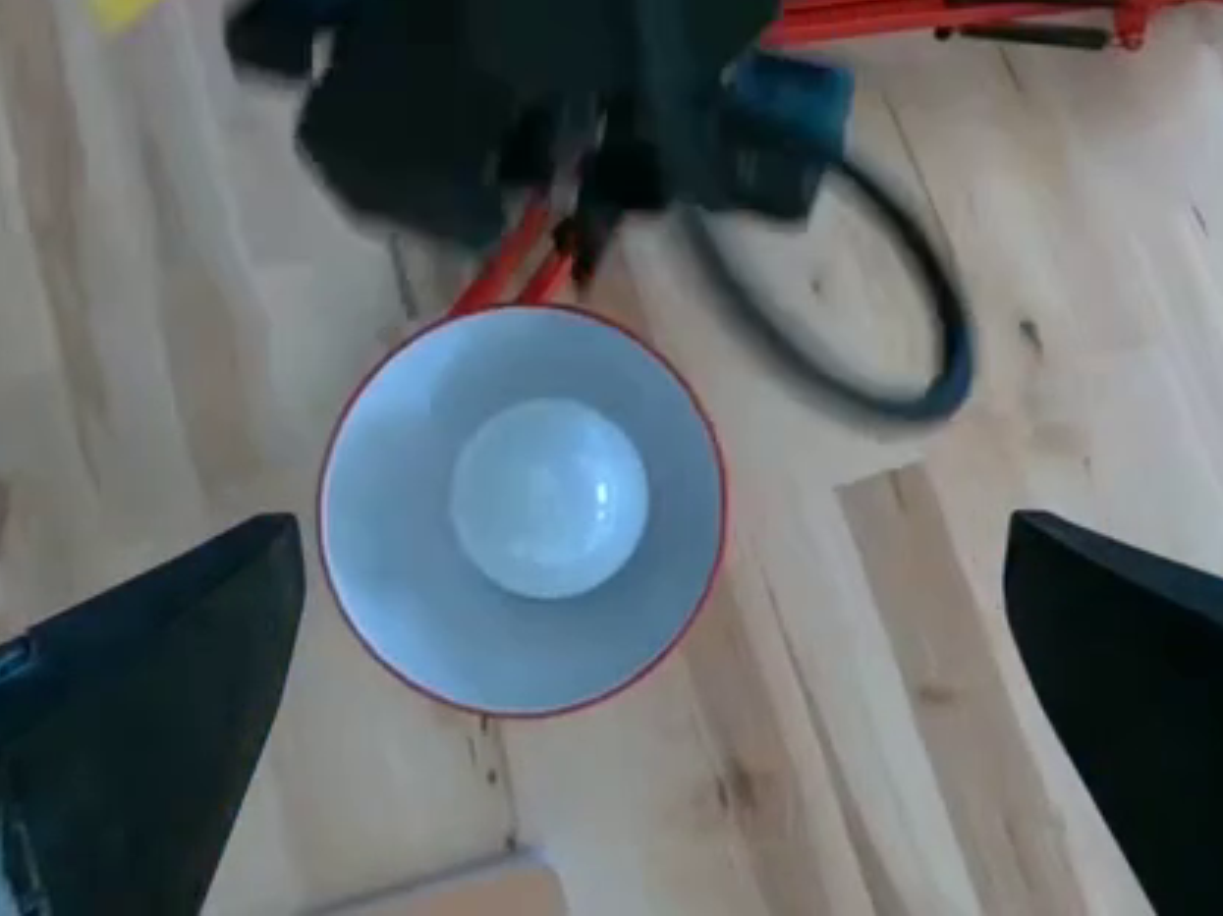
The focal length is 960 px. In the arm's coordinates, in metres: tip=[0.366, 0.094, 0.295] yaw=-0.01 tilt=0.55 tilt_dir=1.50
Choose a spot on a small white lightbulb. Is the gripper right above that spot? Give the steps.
Small white lightbulb: pixel (549, 496)
Going straight down, the gripper lands at: (580, 563)
Gap right in the image ≈ -0.009 m
Gap up in the image ≈ 0.020 m
Image right, in the arm's axes = (cos(yaw), sin(yaw)) = (cos(-0.01), sin(-0.01)) = (1.000, -0.010)
Image up, in the arm's axes = (-sin(yaw), cos(yaw)) = (0.010, 1.000)
Move = gap right · image right + gap up · image up = -0.009 · (1.000, -0.010) + 0.020 · (0.010, 1.000) = (-0.009, 0.020) m
Target = tip + move = (0.366, 0.094) + (-0.009, 0.020) = (0.357, 0.114) m
Length of the move = √((-0.009)² + 0.020²) = 0.022 m
Lined up (within 0.02 m)? 0.022 ≥ 0.02, so no
